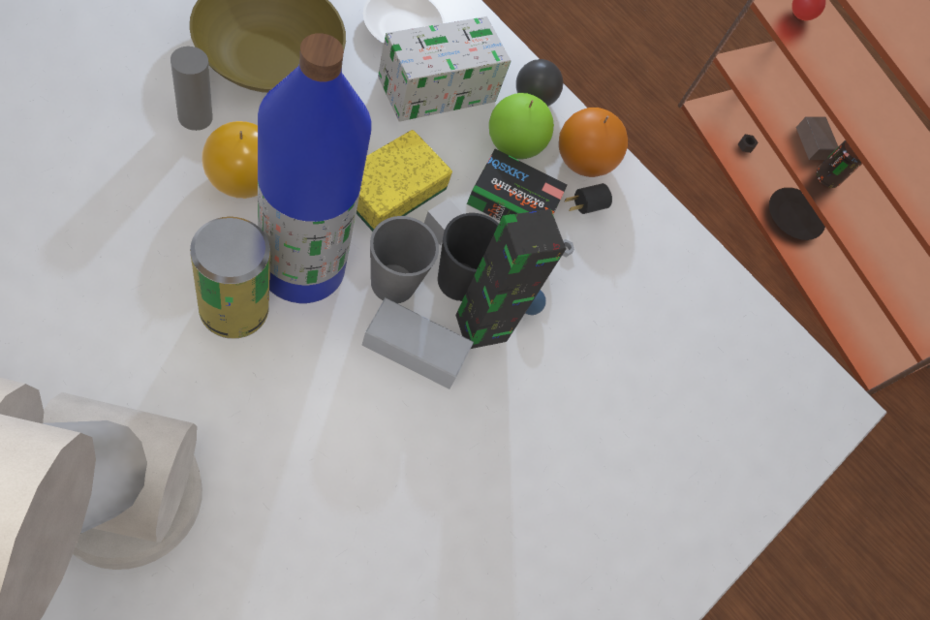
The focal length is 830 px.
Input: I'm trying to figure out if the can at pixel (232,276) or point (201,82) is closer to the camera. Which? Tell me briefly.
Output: The can at pixel (232,276), by the look of it.
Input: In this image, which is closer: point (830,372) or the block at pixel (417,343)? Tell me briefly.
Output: The block at pixel (417,343) is closer to the camera.
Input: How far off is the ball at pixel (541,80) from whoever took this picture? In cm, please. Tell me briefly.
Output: 97.0 cm.
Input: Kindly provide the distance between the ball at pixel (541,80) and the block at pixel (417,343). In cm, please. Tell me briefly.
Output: 36.6 cm
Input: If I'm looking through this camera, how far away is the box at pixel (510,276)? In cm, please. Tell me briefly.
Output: Maybe 71.6 cm.
